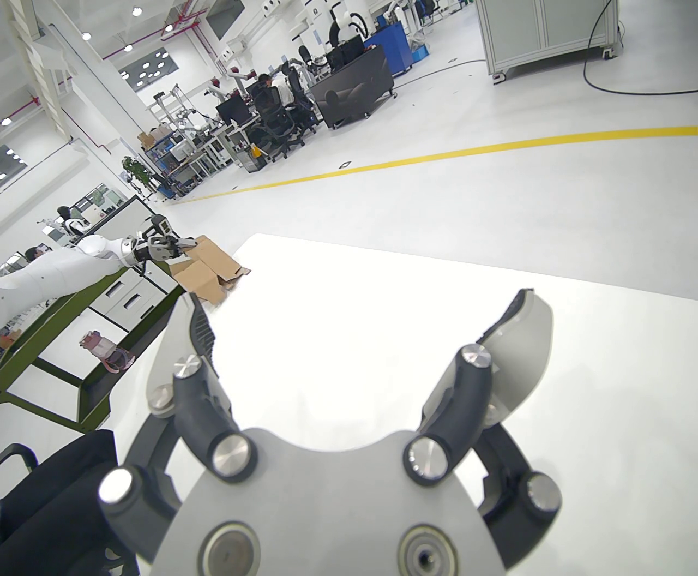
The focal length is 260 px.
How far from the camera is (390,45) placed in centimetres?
361.1

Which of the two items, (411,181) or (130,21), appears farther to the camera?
(130,21)

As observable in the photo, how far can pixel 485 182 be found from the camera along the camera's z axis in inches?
58.61

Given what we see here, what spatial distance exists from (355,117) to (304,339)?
377.3cm

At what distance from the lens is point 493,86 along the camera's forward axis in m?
2.33

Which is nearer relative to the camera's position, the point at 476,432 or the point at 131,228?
the point at 476,432

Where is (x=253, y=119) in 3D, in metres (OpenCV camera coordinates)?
(-1.266, -2.120, 3.524)

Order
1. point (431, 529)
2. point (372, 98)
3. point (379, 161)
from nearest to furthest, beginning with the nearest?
point (431, 529) → point (379, 161) → point (372, 98)

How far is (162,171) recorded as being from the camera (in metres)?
4.77

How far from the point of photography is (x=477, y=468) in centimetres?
21.6

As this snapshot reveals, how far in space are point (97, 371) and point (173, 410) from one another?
1.25m

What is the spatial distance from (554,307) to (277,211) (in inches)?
102.63

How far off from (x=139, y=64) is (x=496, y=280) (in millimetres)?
8533

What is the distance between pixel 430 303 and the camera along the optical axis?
1.189ft

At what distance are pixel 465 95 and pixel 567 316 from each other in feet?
9.79

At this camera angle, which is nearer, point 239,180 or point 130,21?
point 239,180

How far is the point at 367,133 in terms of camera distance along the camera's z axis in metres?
2.96

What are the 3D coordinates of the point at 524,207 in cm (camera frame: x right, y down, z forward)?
(88.0, -31.4, 122.4)

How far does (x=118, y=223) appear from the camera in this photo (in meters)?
1.34

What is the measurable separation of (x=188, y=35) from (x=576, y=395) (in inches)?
351.02

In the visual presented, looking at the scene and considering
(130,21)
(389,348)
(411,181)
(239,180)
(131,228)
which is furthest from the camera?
(130,21)

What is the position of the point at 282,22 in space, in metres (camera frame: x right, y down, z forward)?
(-1.242, -5.013, 4.924)

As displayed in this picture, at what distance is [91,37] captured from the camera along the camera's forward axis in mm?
4255
